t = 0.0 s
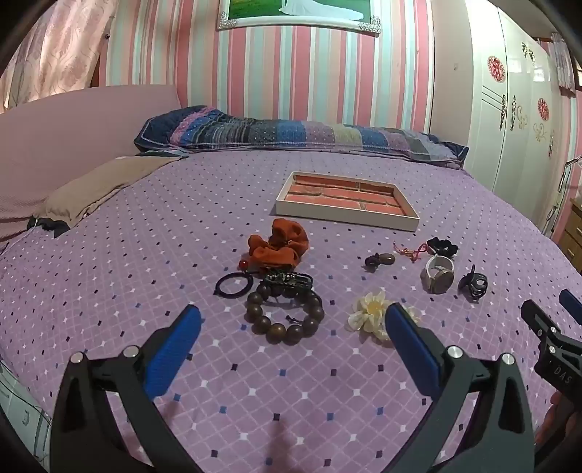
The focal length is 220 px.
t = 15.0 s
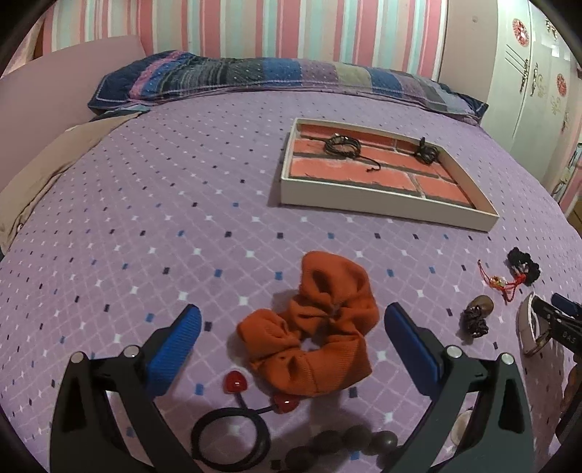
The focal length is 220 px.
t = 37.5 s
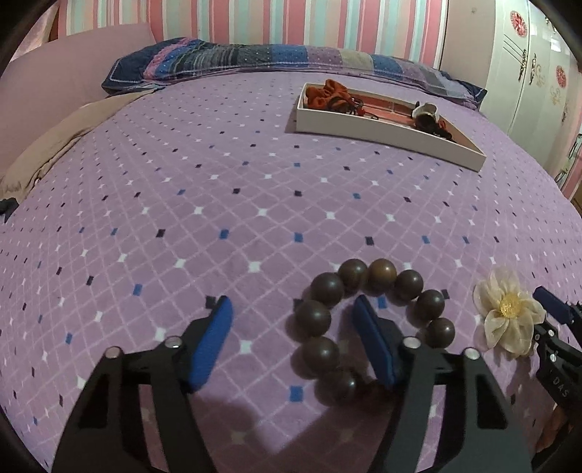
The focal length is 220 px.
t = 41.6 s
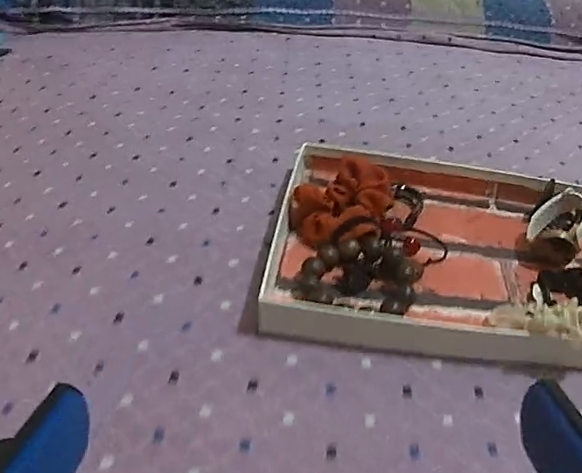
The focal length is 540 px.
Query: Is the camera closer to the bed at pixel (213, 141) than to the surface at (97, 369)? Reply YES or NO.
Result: NO
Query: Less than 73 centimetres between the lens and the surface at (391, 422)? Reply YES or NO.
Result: YES
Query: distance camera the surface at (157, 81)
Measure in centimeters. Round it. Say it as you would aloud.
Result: Seventy-nine centimetres
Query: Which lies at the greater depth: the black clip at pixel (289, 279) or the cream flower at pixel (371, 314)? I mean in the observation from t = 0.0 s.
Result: The black clip
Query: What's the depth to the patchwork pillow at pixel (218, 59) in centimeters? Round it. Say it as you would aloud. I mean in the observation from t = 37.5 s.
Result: Seventy-six centimetres
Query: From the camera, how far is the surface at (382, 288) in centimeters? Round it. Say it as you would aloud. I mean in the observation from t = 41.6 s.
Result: Forty-three centimetres
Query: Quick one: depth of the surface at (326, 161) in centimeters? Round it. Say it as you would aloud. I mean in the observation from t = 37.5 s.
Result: Twenty-four centimetres
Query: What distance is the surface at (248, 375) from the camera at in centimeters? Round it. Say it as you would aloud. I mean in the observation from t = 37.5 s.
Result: Nine centimetres
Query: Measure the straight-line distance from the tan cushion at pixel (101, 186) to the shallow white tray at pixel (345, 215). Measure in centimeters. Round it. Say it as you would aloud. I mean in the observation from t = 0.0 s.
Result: Eighty-eight centimetres
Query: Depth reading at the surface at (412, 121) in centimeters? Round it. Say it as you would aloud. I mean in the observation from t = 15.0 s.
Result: Sixty-two centimetres
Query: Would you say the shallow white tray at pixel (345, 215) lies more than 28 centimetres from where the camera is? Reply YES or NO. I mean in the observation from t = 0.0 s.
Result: YES
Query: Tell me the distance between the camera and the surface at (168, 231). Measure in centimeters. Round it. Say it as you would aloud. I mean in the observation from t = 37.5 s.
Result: Fifteen centimetres
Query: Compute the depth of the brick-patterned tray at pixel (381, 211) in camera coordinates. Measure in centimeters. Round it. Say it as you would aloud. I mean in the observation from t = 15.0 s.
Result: Twenty-five centimetres
